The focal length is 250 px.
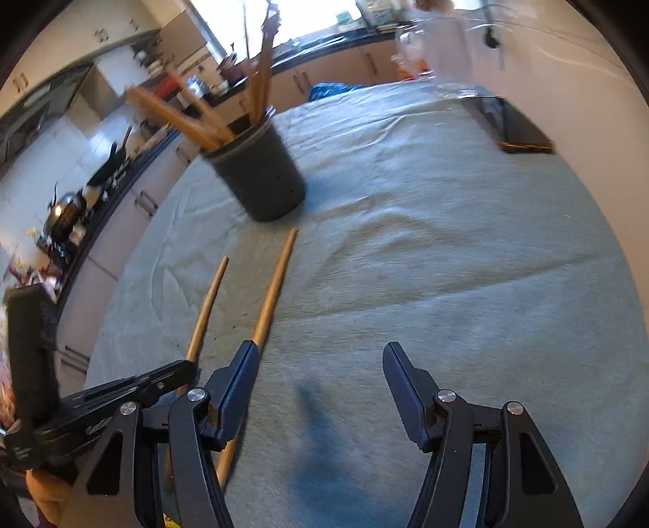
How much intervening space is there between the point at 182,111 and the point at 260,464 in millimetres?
1797

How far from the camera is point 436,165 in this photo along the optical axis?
213 mm

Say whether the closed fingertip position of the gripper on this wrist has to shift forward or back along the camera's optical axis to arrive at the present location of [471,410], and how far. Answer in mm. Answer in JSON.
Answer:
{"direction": "back", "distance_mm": 65}

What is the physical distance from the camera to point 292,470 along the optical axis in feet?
0.401

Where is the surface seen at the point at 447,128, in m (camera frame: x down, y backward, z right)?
(-0.193, -0.242, 0.161)

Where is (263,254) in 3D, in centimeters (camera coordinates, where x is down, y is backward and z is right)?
(-2.5, -23.4, -5.4)

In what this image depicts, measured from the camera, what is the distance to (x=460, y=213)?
0.572 ft

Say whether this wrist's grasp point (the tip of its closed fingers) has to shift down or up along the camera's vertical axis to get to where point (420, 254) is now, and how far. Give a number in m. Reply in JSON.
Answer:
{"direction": "up", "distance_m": 0.056}

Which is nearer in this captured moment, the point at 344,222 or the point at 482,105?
the point at 344,222

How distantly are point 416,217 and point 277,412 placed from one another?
18.0cm

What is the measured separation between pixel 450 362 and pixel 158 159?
144.4 cm

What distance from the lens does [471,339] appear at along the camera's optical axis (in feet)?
0.414

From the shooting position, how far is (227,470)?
0.132 metres

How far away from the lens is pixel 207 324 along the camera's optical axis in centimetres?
21.4

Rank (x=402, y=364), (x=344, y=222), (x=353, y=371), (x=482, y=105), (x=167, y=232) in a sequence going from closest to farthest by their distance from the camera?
1. (x=402, y=364)
2. (x=353, y=371)
3. (x=344, y=222)
4. (x=482, y=105)
5. (x=167, y=232)

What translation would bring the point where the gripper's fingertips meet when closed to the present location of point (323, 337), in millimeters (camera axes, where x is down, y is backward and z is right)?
(2, -37, 2)

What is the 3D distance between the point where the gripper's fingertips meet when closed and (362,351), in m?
0.034

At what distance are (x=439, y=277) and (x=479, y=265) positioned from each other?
3.2cm

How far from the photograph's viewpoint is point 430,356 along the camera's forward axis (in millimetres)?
132

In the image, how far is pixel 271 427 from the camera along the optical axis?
0.143 metres

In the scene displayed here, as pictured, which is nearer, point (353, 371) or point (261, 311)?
point (353, 371)

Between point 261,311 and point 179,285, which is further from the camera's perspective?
point 179,285

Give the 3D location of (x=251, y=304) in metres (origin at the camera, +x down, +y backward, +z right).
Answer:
(0.020, -0.206, -0.058)

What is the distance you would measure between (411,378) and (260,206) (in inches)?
8.40

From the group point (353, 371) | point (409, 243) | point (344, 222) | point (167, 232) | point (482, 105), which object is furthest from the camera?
point (167, 232)

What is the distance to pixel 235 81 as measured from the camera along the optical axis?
1239 mm

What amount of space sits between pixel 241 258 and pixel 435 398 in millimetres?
219
